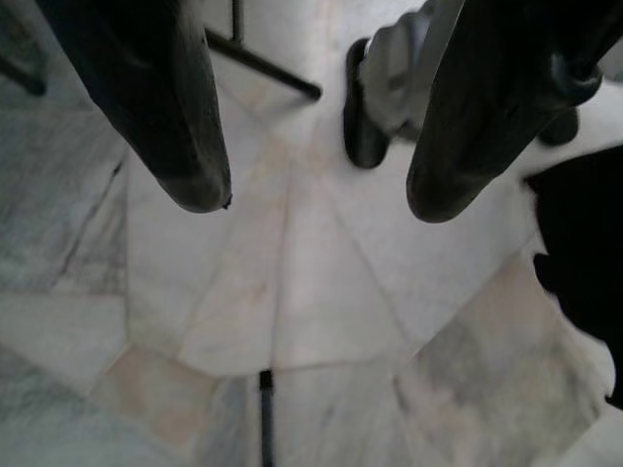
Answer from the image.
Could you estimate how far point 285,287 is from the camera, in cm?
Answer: 65.9 centimetres.
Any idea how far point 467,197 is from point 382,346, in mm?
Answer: 644 millimetres.
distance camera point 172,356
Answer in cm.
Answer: 65.3 centimetres.
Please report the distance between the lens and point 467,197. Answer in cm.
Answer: 8.9 centimetres.
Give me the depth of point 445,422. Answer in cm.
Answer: 72.7 centimetres.
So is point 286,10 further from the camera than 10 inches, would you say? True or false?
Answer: True.
